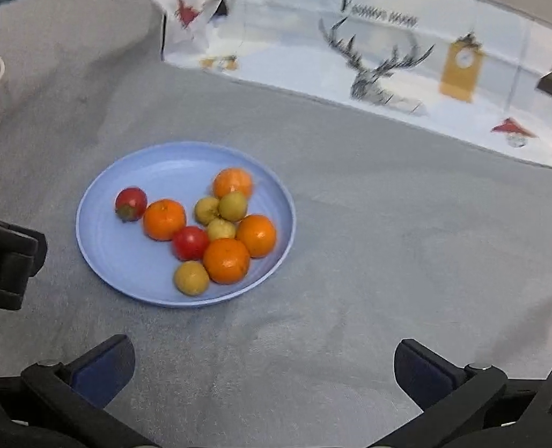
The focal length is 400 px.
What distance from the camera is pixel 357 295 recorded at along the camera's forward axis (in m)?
0.331

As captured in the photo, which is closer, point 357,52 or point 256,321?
point 256,321

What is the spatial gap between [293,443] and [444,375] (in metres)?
0.181

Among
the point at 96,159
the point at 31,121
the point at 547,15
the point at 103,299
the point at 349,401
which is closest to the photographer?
the point at 349,401

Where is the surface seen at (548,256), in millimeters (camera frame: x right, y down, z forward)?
(317, 34, 388)

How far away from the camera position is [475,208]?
0.427 metres

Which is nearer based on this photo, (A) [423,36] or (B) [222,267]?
(B) [222,267]

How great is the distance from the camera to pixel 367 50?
60.9cm

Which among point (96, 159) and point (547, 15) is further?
point (547, 15)

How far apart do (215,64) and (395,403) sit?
0.526 meters

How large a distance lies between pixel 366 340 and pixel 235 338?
10.2 centimetres

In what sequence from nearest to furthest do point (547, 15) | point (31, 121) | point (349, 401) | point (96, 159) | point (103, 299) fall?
point (349, 401)
point (103, 299)
point (31, 121)
point (96, 159)
point (547, 15)

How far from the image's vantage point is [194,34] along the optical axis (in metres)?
0.589

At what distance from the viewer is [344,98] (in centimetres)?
55.7

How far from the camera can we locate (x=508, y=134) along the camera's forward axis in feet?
1.761

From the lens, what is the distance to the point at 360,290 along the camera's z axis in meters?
0.335

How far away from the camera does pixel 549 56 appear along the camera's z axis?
1.639 feet

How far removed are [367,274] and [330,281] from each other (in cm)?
3.6

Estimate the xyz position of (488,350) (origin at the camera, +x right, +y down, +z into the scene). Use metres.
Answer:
(0.185, 0.106, 0.299)

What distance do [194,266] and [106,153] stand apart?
0.668 feet

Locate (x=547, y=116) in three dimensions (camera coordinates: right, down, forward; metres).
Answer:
(0.462, -0.189, 0.553)

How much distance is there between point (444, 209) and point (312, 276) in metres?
0.185

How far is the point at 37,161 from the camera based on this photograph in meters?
0.344
